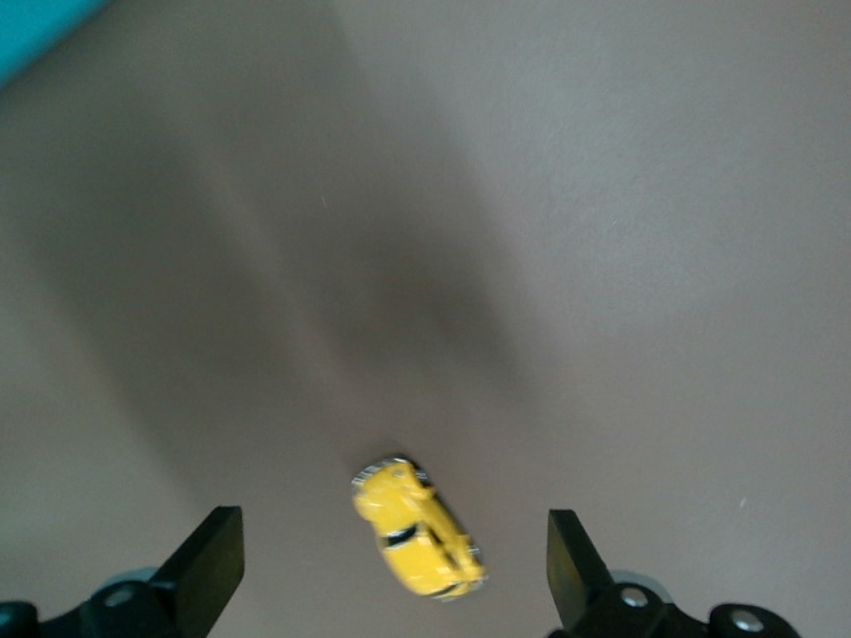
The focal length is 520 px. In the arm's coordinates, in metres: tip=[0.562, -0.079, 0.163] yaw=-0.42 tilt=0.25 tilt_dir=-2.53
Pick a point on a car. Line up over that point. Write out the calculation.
Car: pixel (414, 529)
Going straight down, the gripper lands at: (448, 340)
Offset right in the image ~ -0.019 m
Offset up in the image ~ -0.115 m
Image right, in the arm's axes = (cos(yaw), sin(yaw)) = (cos(-0.42), sin(-0.42)) = (0.913, -0.408)
Image up, in the arm's axes = (-sin(yaw), cos(yaw)) = (0.408, 0.913)
Move = offset right * image right + offset up * image up = -0.019 * (0.913, -0.408) + (-0.115) * (0.408, 0.913) = (-0.064, -0.097) m
Goal = tip + move = (0.562, -0.079) + (-0.064, -0.097) = (0.498, -0.176) m
Distance to move = sqrt((-0.064)**2 + (-0.097)**2) = 0.116 m
Already lined up (within 0.02 m)? 0.116 >= 0.02, so no
